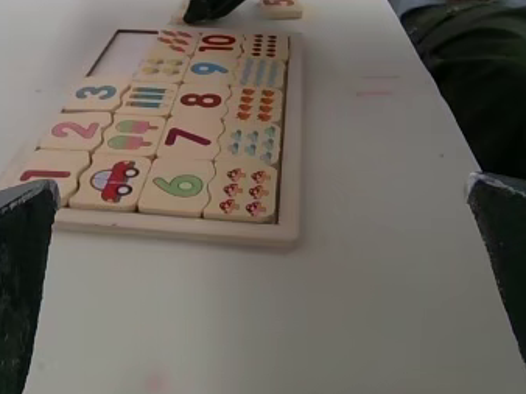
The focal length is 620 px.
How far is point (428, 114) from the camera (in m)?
0.318
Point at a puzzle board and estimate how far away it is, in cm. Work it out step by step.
Pixel: (178, 142)
Edges: (46, 127), (300, 141)
Size in the image = √((300 - 46)² + (141 - 127)²) = 254 px
Physical size ≈ 12.4 cm
Distance from the camera = focal length × physical size / size in the image = 620 × 12.4 / 254 = 30.3 cm
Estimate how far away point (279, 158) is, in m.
0.282
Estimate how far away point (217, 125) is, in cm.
30.1
